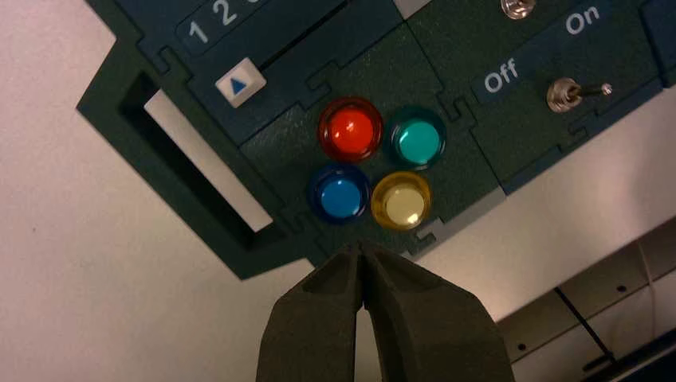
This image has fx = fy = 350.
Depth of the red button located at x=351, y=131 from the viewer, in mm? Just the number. 162
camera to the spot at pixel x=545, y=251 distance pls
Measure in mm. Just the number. 306
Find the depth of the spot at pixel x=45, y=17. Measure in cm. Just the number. 21.8
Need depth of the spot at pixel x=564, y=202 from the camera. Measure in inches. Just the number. 11.5
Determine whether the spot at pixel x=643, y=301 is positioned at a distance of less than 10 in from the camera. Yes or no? no
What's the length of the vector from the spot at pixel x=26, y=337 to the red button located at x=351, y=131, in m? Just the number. 0.326
